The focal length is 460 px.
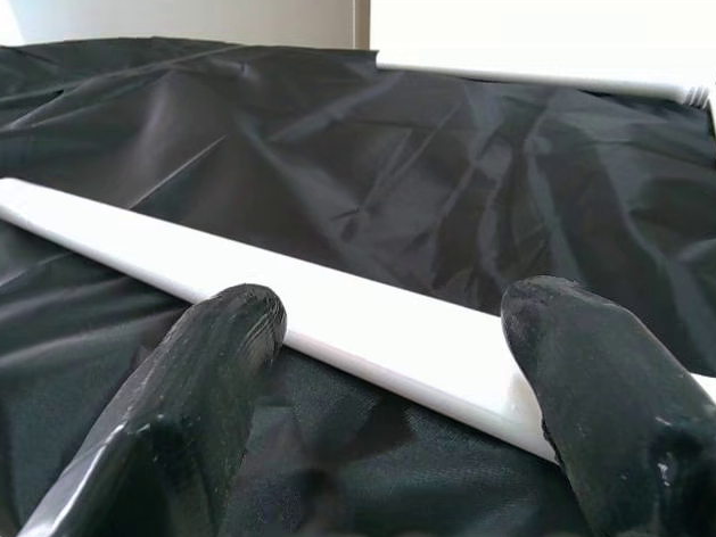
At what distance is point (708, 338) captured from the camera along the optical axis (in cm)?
14.7

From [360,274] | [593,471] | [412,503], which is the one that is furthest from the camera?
[360,274]

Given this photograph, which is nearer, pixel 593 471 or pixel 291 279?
pixel 593 471

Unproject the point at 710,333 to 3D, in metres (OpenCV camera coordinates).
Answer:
(0.114, 0.021, 0.149)

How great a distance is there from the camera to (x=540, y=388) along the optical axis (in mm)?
84

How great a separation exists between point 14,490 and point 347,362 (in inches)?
3.89

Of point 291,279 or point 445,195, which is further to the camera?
point 445,195

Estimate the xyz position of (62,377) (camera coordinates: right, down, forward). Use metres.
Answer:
(-0.092, 0.034, 0.143)

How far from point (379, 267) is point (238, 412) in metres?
0.115

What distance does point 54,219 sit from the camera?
19.7 centimetres

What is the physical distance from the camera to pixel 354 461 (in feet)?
0.389

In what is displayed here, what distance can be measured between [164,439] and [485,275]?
0.141 meters

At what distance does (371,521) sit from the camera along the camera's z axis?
10.9cm

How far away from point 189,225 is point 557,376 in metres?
0.175

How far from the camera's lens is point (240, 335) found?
7.9cm

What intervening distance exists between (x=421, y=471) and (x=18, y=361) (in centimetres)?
13.1

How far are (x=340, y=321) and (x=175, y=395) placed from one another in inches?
2.94

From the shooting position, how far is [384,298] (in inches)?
5.33

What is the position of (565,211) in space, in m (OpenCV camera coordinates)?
(0.099, -0.028, 0.221)

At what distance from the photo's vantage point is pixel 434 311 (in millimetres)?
128

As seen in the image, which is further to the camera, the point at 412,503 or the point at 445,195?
the point at 445,195

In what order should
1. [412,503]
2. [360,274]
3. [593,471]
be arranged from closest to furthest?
1. [593,471]
2. [412,503]
3. [360,274]

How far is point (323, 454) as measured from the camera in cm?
12.1
